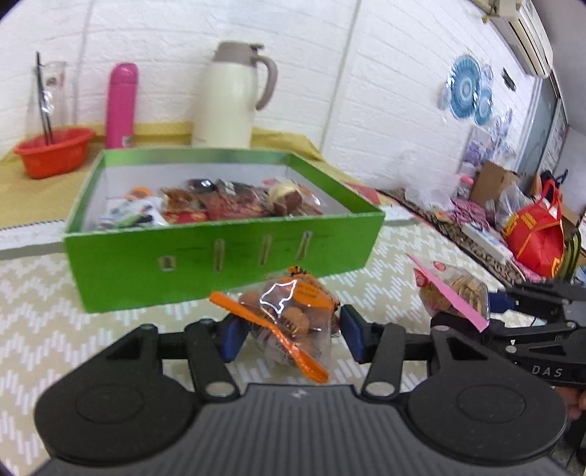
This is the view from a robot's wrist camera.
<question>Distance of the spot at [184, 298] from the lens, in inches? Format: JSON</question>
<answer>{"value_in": 7.7}</answer>
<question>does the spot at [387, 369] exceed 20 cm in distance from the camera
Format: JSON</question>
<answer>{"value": false}</answer>
